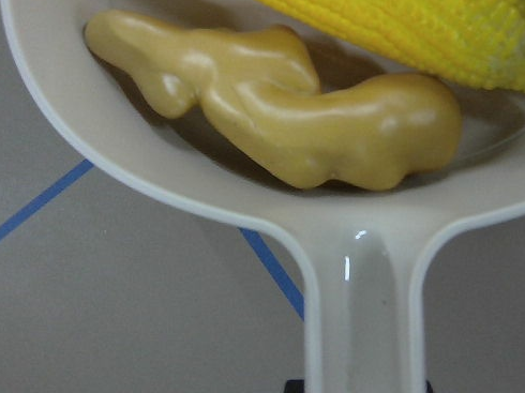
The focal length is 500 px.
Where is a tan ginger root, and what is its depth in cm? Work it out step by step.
Location: (381, 130)
Edges: (85, 36), (447, 161)
Size in the image = sqrt((447 - 85)^2 + (161 - 36)^2) = 383 px
Physical size ≈ 13.4 cm
Distance from the camera = focal length * physical size / size in the image = 500 * 13.4 / 383 = 17.5 cm
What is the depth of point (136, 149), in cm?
15.7
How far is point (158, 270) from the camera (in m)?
0.38
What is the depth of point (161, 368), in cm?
36.4
